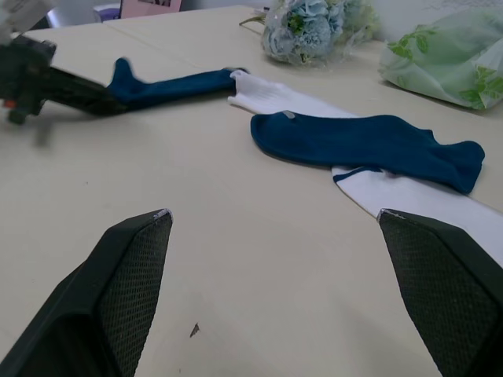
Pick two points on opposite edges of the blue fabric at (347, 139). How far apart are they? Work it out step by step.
True span: about 20.6 cm
Edges: (252, 122), (481, 164)
Span in pixels = sqrt((481 - 252)^2 + (164 - 122)^2) = 233 px
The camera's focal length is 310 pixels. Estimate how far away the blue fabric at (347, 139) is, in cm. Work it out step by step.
Depth = focal length * true span / span in pixels = 310 * 20.6 / 233 = 27.4 cm
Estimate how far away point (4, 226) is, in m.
0.190
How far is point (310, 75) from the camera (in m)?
0.430
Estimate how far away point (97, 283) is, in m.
0.059
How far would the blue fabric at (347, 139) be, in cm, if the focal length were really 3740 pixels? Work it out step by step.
Depth = focal length * true span / span in pixels = 3740 * 20.6 / 233 = 330.7 cm
